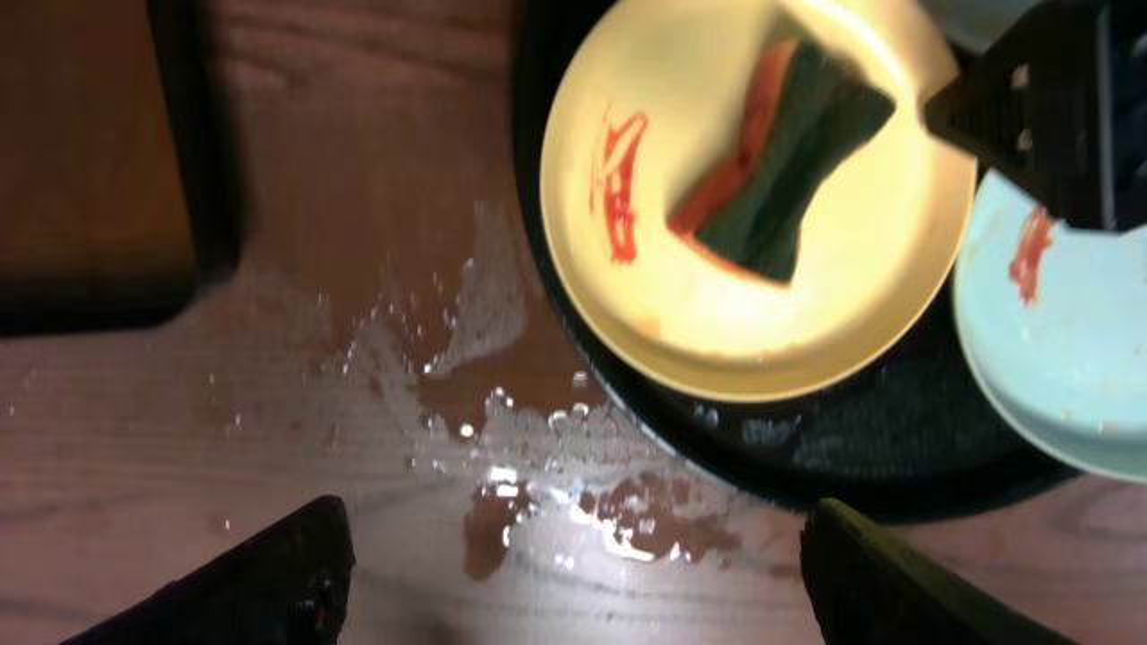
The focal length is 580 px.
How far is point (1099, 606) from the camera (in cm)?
31.8
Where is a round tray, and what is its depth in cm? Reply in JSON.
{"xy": [893, 441], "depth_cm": 29.0}
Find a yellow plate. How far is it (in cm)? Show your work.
Pixel: (739, 339)
Edge pixels: (542, 200), (972, 200)
Apparent size = 972 - 542 = 430 px
True size ≈ 18.4 cm
Depth = focal length × true size / apparent size = 580 × 18.4 / 430 = 24.8 cm
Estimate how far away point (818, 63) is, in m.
0.219
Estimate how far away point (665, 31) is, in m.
0.241
